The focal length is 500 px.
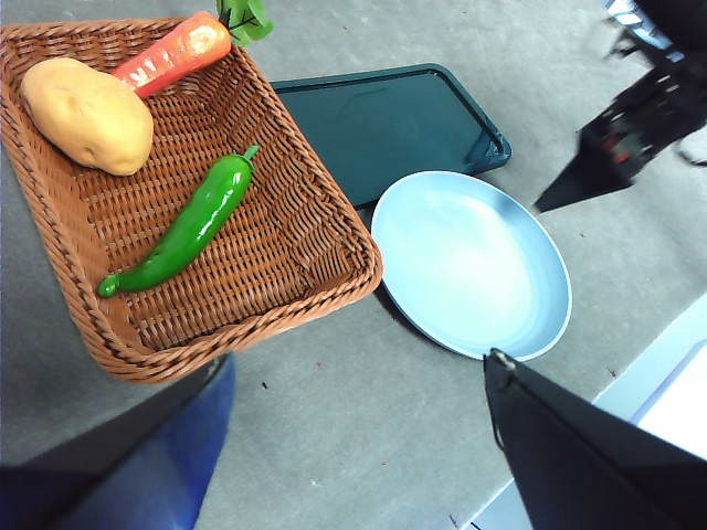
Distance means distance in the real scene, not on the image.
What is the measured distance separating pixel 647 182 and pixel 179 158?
0.571m

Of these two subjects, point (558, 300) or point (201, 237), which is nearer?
point (201, 237)

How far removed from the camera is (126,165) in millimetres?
366

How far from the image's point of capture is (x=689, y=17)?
0.333 metres

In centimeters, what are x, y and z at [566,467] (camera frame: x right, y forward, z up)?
(3.7, 9.2, -3.7)

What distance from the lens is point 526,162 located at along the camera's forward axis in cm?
58.5

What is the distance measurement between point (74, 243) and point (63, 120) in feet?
0.324

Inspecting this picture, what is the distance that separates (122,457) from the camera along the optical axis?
0.080m

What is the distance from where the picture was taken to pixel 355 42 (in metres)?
0.597

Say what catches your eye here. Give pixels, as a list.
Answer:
- basket [331, 281]

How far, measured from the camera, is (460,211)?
500mm

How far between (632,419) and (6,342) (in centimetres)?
48.5

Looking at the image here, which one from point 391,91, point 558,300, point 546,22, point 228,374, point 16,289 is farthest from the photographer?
point 546,22

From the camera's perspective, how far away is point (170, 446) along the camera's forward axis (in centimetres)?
9.5

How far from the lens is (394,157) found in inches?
20.13

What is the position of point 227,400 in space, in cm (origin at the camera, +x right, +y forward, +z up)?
(-3.3, 12.2, -3.3)

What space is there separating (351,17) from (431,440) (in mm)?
509

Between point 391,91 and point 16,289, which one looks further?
point 391,91
